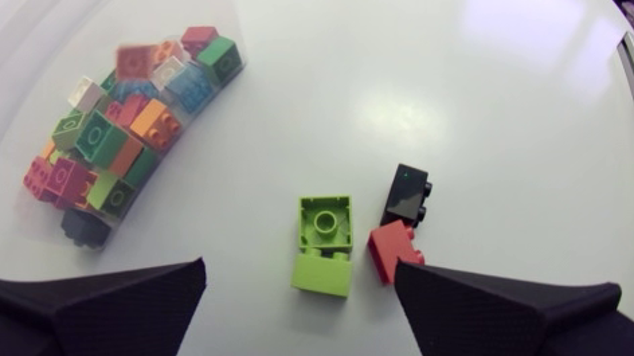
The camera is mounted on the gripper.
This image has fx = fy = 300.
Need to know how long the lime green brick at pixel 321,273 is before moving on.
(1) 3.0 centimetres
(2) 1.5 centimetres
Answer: 1
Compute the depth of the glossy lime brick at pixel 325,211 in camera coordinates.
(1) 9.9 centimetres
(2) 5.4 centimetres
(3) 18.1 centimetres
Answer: 3
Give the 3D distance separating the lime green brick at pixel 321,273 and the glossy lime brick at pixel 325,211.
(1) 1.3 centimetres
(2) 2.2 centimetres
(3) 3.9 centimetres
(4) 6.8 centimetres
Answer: 3
